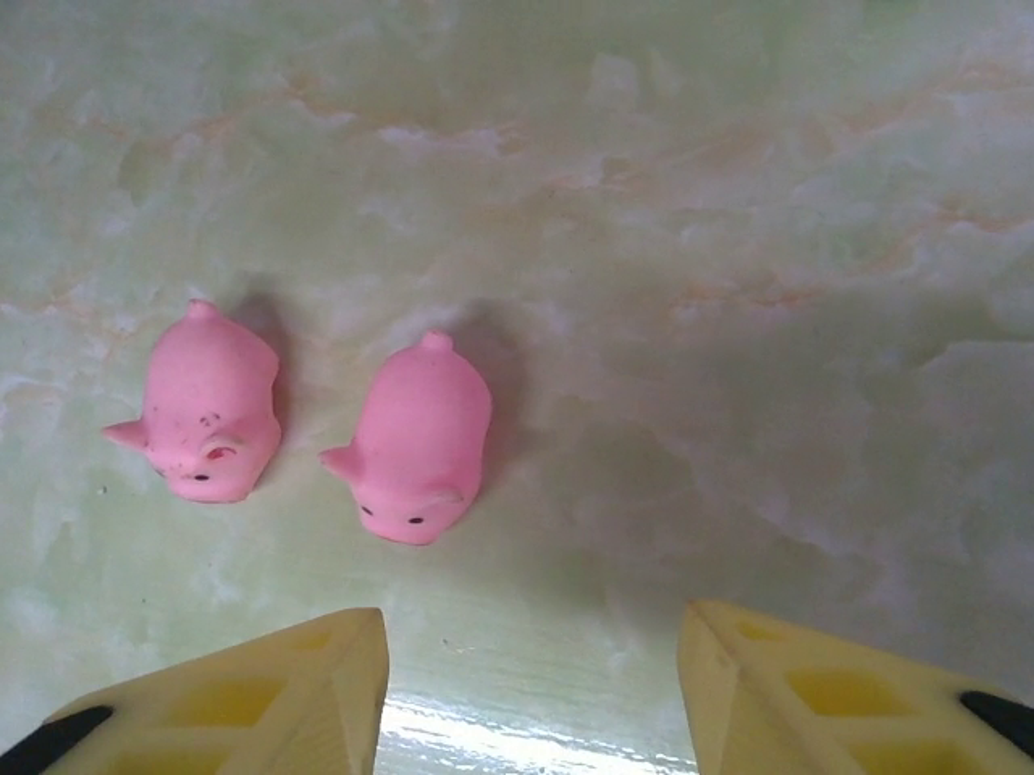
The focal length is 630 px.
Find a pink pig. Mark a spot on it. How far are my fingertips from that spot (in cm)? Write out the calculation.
Where the fingertips would meet: pixel (533, 634), depth ~ 9.3 cm
Pink pig: pixel (205, 431), depth ~ 14.7 cm
Forward = object depth - fingertip depth = 14.7 - 9.3 = 5.4 cm
Right of the fingertips ~ -7.6 cm
Down from the fingertips ~ -2.6 cm
Distance = sqrt(forward**2 + right**2 + down**2) = sqrt(5.4**2 + (-7.6)**2 + (-2.6)**2) = 9.7 cm
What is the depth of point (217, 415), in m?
0.148
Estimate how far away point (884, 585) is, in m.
0.141
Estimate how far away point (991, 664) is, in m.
0.135
